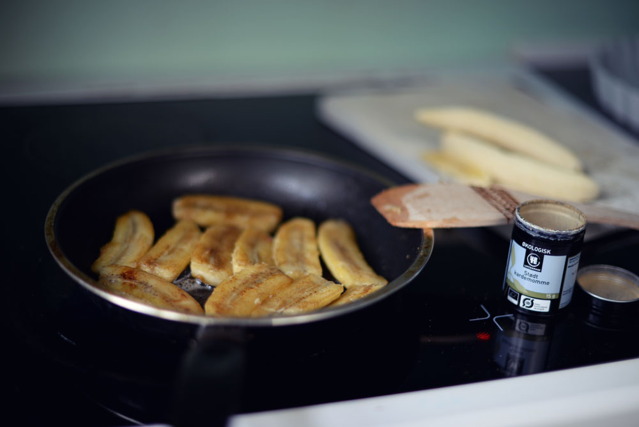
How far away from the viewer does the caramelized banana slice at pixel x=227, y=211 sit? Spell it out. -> sixty-seven centimetres
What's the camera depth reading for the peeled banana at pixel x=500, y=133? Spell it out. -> seventy-four centimetres
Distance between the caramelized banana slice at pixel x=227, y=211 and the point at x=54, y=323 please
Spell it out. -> sixteen centimetres
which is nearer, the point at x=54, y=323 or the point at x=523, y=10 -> the point at x=54, y=323
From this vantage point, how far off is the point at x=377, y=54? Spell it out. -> ninety-five centimetres
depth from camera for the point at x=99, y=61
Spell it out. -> eighty-six centimetres
